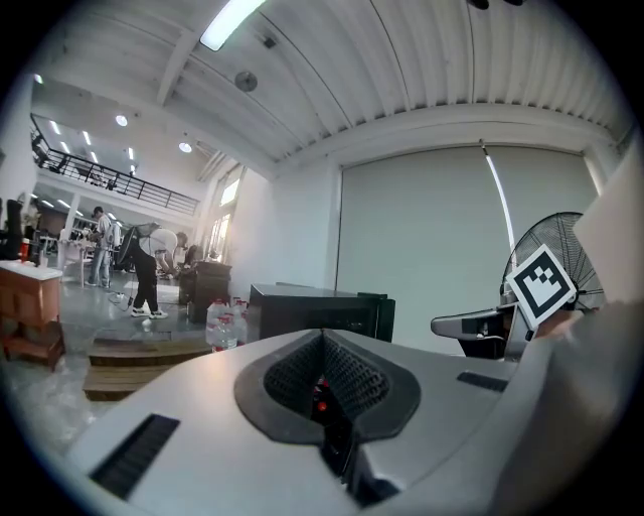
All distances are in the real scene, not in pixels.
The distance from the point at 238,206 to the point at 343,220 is 260 centimetres.
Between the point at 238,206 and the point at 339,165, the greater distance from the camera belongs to the point at 238,206.
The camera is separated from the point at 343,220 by 191 centimetres.
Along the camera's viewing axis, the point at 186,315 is 192 centimetres out.
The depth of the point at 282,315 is 36 centimetres.
